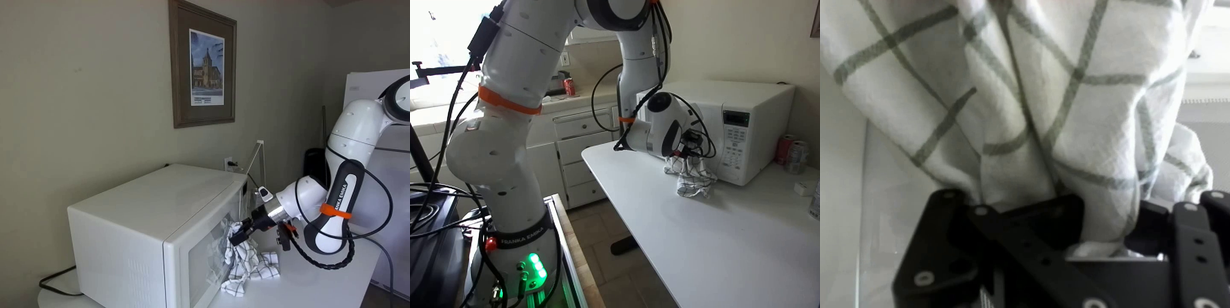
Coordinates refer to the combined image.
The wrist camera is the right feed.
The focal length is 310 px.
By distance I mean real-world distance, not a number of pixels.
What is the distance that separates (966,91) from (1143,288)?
0.093 meters

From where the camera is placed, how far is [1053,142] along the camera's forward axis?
12.6 cm

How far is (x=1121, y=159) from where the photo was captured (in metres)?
0.119

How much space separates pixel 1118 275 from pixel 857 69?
11.1cm

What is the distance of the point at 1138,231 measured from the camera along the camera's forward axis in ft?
0.429

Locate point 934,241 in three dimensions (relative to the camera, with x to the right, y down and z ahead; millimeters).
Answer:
(-28, 28, 97)

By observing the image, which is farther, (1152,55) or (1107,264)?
(1152,55)

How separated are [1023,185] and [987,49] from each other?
56 millimetres

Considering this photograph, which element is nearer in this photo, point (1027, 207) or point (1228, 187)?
point (1027, 207)

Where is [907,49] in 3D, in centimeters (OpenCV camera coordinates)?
(-4.6, -4.1, 12.1)

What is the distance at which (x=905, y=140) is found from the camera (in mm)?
120

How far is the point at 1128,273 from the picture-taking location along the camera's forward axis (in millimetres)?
91

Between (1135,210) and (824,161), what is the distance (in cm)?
14.1

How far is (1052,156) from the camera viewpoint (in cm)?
12.9

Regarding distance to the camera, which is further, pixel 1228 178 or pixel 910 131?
pixel 1228 178

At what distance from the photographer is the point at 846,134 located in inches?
5.93

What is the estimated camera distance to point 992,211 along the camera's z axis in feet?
0.375
